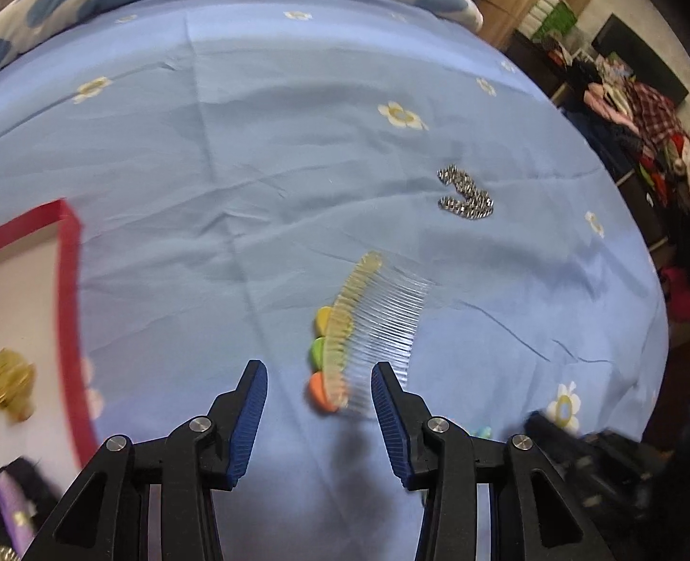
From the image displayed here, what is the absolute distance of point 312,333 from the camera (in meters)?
0.145

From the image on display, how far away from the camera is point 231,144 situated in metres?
0.180

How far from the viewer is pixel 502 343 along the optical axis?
0.175m

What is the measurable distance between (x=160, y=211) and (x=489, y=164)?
301 mm

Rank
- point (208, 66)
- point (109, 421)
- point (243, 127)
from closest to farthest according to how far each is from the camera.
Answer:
point (109, 421), point (243, 127), point (208, 66)

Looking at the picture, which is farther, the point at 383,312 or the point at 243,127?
the point at 243,127

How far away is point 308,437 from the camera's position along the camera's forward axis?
0.401 feet

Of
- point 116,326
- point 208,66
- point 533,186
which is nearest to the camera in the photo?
point 116,326

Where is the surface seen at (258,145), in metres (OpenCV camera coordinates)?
(-0.059, -0.096, 0.186)

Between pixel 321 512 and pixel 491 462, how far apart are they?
88 mm

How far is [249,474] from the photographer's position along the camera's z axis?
106mm

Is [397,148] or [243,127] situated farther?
[397,148]

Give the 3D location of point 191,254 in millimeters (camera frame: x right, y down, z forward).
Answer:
(-82, -15, 144)

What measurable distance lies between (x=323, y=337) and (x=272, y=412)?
0.044 m

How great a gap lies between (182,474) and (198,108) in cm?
24.3

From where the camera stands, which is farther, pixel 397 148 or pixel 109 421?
pixel 397 148

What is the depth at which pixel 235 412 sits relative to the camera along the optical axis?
0.260ft

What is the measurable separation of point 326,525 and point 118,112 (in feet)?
1.083

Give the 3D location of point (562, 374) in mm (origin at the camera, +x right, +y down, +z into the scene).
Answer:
(176, 71, 178)

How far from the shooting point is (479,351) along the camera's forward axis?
0.168 metres

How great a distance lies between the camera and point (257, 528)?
9.4 cm

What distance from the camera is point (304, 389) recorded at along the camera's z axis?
0.132 m

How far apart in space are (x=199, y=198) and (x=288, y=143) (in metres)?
0.078
